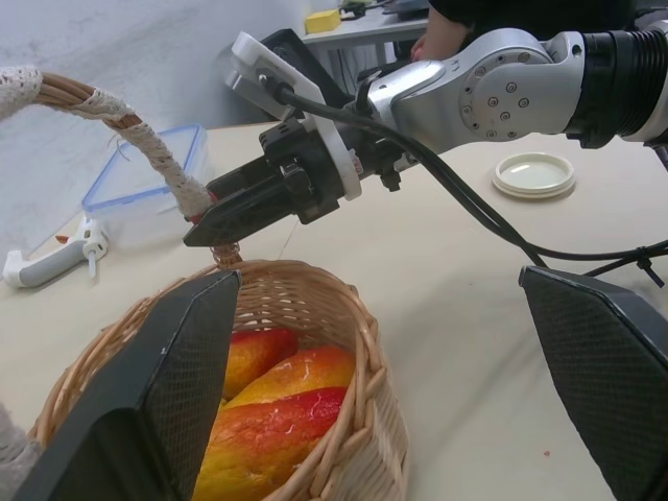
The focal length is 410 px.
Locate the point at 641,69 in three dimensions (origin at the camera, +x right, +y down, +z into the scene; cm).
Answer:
(16.2, -9.7, 21.3)

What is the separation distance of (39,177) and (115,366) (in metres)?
0.659

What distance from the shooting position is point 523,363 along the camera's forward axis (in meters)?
0.292

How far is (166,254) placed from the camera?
1.729 ft

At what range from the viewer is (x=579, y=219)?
0.395 meters

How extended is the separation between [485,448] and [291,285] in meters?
0.163

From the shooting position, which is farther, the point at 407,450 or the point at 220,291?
the point at 407,450

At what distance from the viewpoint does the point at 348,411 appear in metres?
0.177

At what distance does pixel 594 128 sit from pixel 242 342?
265 mm

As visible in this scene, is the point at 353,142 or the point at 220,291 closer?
the point at 220,291

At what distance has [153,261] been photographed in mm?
521

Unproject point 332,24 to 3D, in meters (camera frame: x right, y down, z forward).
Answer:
(-0.004, -0.736, 1.316)

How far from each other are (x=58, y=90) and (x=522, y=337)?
0.317 meters

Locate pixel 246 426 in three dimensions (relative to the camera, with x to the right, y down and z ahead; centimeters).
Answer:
(-4.6, 9.3, 21.8)

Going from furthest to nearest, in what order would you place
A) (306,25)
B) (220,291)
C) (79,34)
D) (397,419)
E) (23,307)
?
(306,25)
(79,34)
(23,307)
(397,419)
(220,291)

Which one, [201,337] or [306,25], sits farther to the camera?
[306,25]

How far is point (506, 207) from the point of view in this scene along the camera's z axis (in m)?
0.438

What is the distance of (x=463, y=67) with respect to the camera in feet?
0.732

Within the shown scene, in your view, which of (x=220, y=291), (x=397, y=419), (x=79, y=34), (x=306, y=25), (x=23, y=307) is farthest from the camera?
(x=306, y=25)

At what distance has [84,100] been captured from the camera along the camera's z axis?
16.2 centimetres

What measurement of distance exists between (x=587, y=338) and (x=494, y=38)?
20.1 cm

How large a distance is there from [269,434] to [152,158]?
6.09 inches

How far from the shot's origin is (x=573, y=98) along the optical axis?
22.3 centimetres
